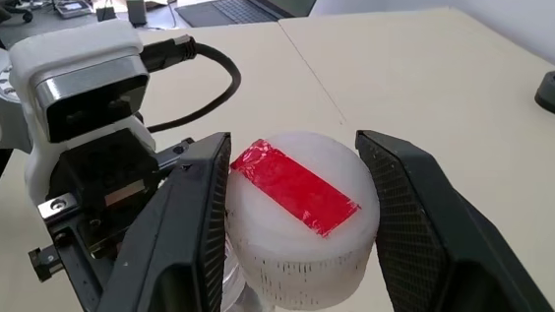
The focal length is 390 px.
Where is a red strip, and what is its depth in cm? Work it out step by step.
Position in the image: (291, 185)
Edges: (281, 205), (307, 170)
Span in the image = sqrt((307 - 281)^2 + (205 - 170)^2) = 44 px
Actual span: about 1.0 cm
Depth = focal length * actual span / span in the image = 390 * 1.0 / 44 = 8.9 cm
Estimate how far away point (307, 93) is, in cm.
54.0
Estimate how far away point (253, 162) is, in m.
0.09
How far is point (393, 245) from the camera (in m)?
0.08
